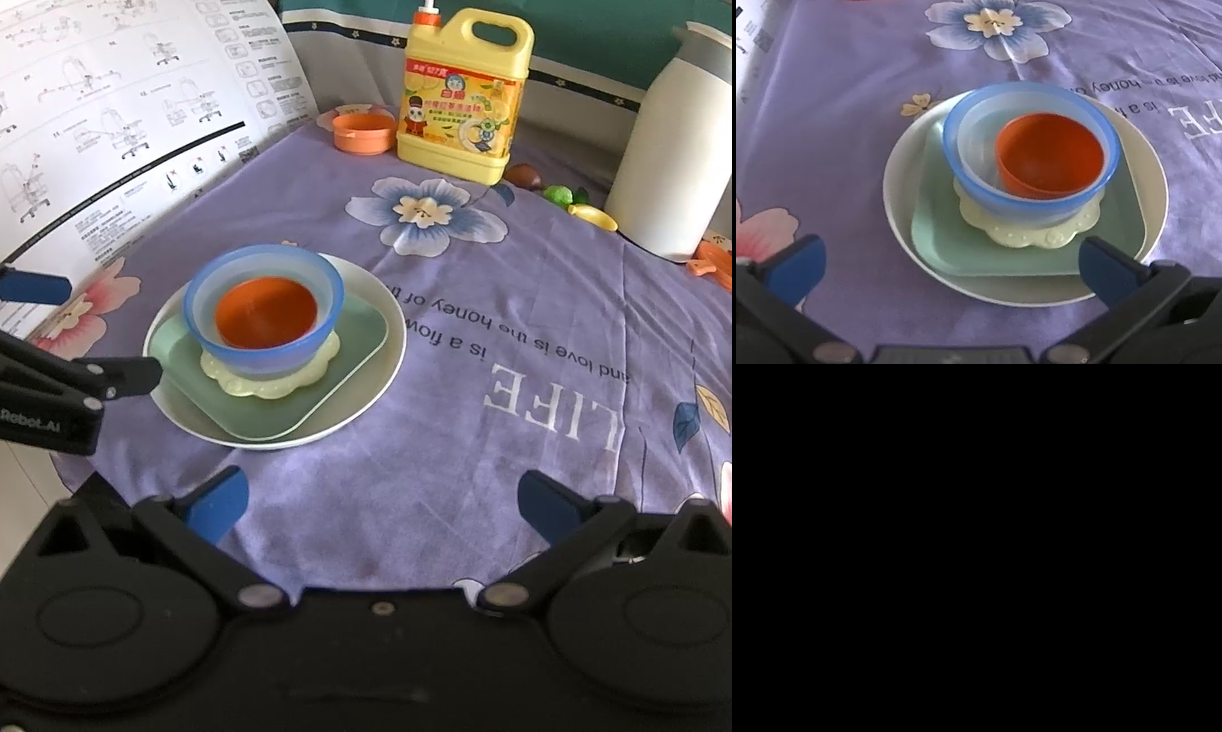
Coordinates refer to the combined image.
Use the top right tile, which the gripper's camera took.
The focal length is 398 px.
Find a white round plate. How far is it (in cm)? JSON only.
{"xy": [1144, 167], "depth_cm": 25.1}
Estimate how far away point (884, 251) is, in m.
0.25
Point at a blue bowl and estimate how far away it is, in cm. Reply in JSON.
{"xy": [974, 173], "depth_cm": 21.8}
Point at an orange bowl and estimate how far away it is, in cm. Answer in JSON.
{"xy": [1047, 157], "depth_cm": 24.0}
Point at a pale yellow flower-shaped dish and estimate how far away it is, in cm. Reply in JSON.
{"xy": [1031, 235], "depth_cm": 22.7}
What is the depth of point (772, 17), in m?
0.54
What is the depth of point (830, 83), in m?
0.38
